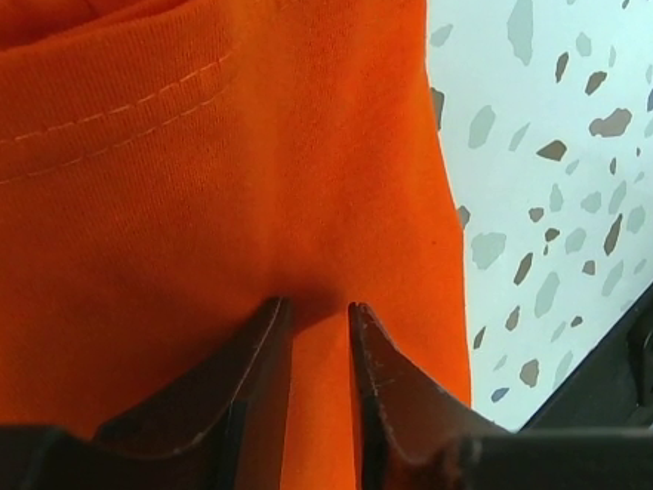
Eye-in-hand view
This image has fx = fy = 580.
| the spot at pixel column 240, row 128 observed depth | 10.4 cm. |
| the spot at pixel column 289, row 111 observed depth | 11.5 cm. |
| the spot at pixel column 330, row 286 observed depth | 14.2 cm. |
